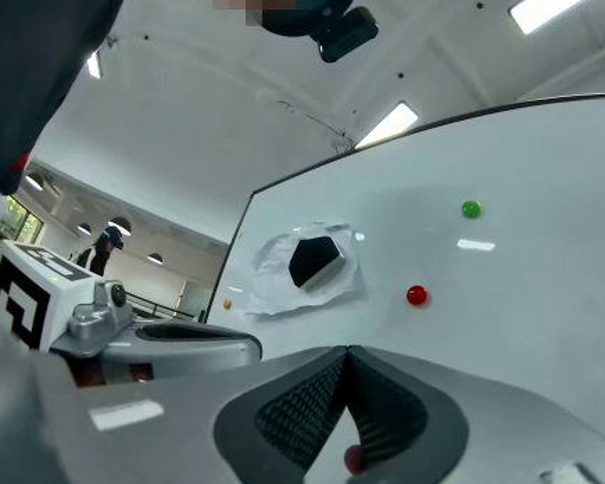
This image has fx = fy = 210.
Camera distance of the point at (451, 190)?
~0.306 m
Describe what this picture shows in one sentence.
A gripper with dark, textured fingers is in front of a tilted whiteboard that holds a crumpled white sheet with a black object on it and some small colored round pieces, in a white-ceilinged room with a person in a cap in the background.
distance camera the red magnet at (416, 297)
~0.265 m
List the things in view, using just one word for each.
Whiteboard, magnets, paper, gripper, lights, person, ceiling, marker, window
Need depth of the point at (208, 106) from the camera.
~2.617 m
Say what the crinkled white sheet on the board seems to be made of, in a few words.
Thin paper or tissue
